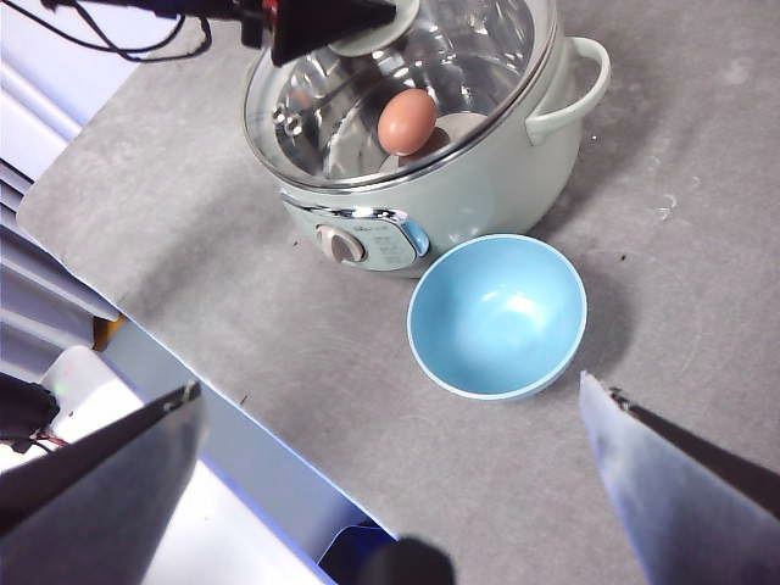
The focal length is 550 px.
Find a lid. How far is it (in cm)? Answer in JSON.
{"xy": [469, 51], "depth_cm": 44.5}
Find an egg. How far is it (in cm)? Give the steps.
Position in the image: (407, 121)
Edges: (407, 89), (407, 155)
Span in pixels = 155 − 89 = 66 px
True span ≈ 5.1 cm
Distance from the camera = focal length × true span ÷ span in pixels = 550 × 5.1 ÷ 66 = 42.5 cm
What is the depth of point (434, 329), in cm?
41.0
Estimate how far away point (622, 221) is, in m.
0.420
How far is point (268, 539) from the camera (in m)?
0.417
